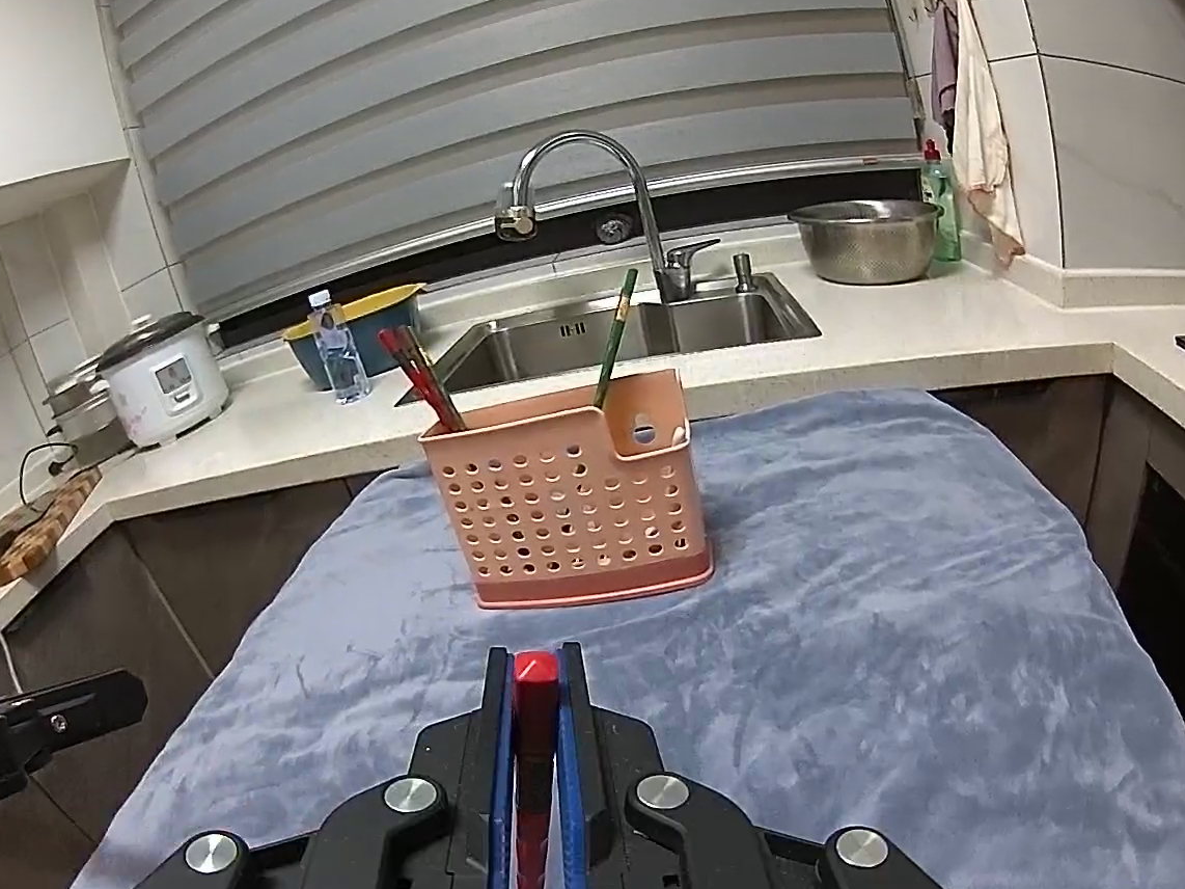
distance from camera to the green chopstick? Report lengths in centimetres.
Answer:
around 42.9 cm
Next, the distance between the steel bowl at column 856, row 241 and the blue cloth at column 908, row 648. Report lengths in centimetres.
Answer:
around 75.5 cm
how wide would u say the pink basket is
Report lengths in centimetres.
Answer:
around 17.8 cm
